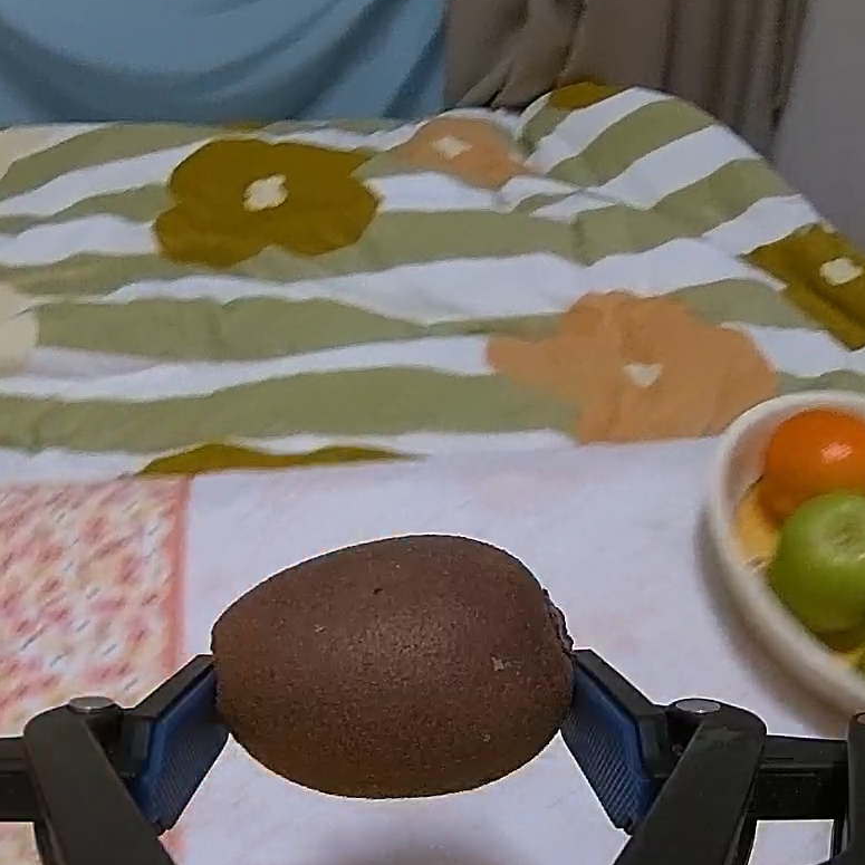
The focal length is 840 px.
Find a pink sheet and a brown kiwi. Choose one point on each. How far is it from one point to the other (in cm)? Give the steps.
Pink sheet: pixel (433, 511), depth: about 35.7 cm
Brown kiwi: pixel (394, 664), depth: about 12.7 cm
Gap in the image plane: about 2.3 cm
Depth gap = 35.7 - 12.7 = 23.0 cm
Distance = sqrt(gap in the image plane^2 + depth gap^2) = sqrt(2.3^2 + 23.0^2) = 23.1 cm
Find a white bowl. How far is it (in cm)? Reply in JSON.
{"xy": [729, 545], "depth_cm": 29.8}
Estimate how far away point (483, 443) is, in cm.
66.7
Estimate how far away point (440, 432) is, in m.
0.673
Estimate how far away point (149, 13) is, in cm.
121.6
